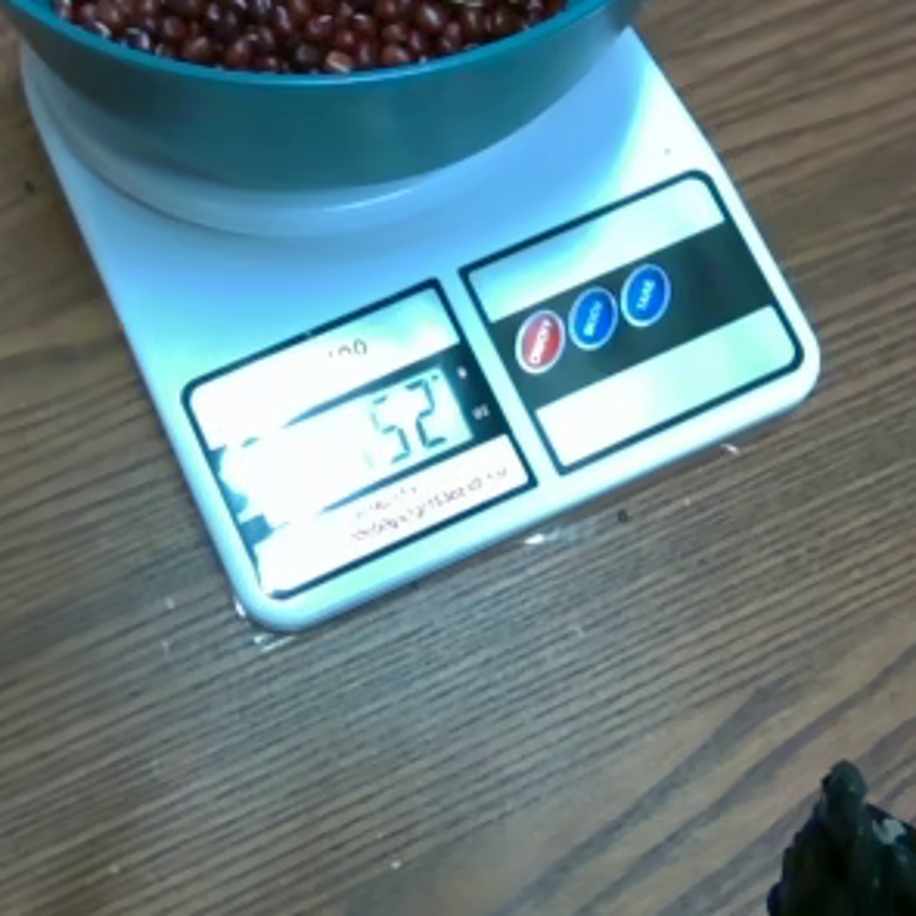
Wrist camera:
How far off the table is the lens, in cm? 24.1
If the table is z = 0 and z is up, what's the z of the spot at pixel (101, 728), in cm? 0.0
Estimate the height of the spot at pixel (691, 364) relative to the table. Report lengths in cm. 1.6
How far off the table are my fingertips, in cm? 14.0
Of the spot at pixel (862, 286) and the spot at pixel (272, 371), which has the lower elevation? spot at pixel (862, 286)
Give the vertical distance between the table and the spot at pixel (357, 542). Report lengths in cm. 1.6
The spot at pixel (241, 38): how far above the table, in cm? 5.3
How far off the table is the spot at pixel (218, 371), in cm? 2.0
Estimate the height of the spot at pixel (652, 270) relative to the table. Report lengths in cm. 1.9
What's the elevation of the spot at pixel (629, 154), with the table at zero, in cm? 2.2
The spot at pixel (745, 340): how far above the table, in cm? 1.6
